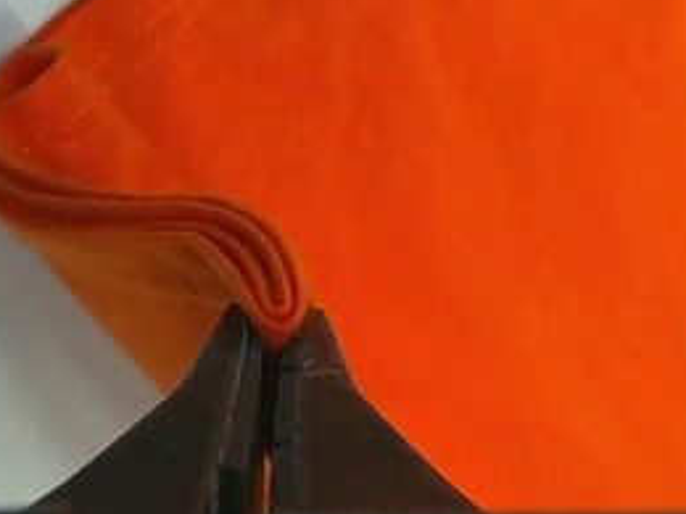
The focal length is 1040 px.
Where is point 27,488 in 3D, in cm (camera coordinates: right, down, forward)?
(-7.1, 5.2, 23.5)

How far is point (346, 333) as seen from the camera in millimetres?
260

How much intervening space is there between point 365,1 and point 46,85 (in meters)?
0.08

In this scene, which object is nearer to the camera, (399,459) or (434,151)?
(399,459)

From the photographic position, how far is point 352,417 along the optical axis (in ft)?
0.33

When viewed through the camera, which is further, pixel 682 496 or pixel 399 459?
pixel 682 496

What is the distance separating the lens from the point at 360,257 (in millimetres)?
256

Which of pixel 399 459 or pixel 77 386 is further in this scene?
pixel 77 386

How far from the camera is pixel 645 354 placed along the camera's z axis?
0.33 meters

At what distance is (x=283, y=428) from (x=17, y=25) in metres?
0.14

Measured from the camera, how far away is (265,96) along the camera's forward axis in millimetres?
231

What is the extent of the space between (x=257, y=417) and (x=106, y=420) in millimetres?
147

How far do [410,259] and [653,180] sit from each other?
93mm

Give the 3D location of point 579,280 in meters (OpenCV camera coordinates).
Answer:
(0.069, 0.007, 0.305)

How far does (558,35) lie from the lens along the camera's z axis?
0.28 m

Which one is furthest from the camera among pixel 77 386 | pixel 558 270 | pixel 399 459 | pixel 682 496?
pixel 682 496

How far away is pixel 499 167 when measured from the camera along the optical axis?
0.28 m

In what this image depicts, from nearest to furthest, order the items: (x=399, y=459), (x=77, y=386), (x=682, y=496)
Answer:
(x=399, y=459) < (x=77, y=386) < (x=682, y=496)

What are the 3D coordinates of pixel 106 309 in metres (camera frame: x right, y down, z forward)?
(-0.049, 0.011, 0.215)

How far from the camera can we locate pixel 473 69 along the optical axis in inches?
10.31

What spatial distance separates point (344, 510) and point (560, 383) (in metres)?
0.24

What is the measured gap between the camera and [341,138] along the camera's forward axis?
24.5 centimetres

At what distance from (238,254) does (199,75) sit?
3.52 inches
